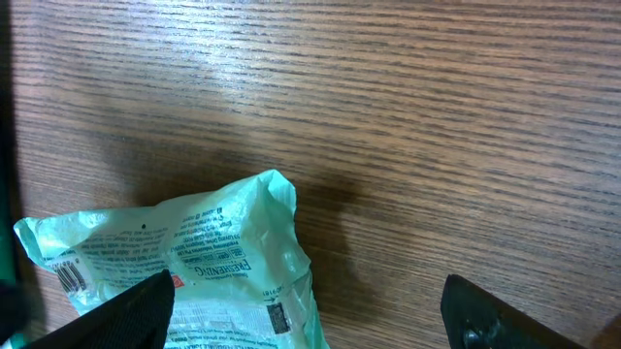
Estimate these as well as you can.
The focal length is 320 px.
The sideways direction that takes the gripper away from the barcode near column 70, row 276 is right.
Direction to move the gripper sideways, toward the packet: left.
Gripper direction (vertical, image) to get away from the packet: down.
